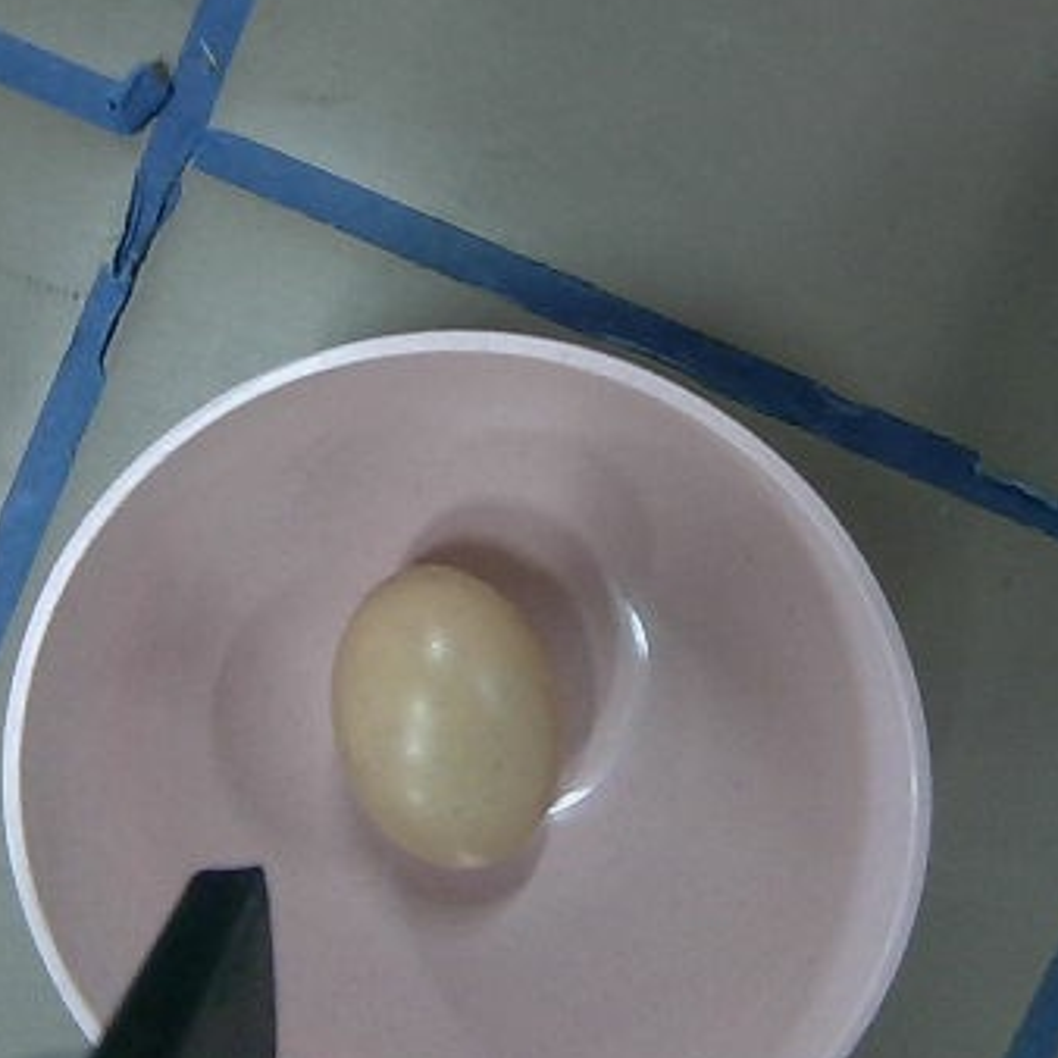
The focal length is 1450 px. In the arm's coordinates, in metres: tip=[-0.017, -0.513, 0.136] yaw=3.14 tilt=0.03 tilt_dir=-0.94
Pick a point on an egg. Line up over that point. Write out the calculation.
Egg: pixel (439, 671)
Spot straight below the gripper: (665, 614)
Error right in the image ≈ -0.042 m
Error up in the image ≈ -0.005 m
Image right, in the arm's axes = (cos(yaw), sin(yaw)) = (cos(3.14), sin(3.14)) = (-1.000, 0.002)
Image up, in the arm's axes = (-sin(yaw), cos(yaw)) = (-0.002, -1.000)
Move = error right × image right + error up × image up = -0.042 × (-1.000, 0.002) + (-0.005) × (-0.002, -1.000) = (0.042, 0.005) m
New position = tip + move = (-0.017, -0.513) + (0.042, 0.005) = (0.025, -0.508) m
Distance to move = √(0.042² + 0.005²) = 0.042 m
Already lined up (within 0.02 m)? 0.042 ≥ 0.02, so no
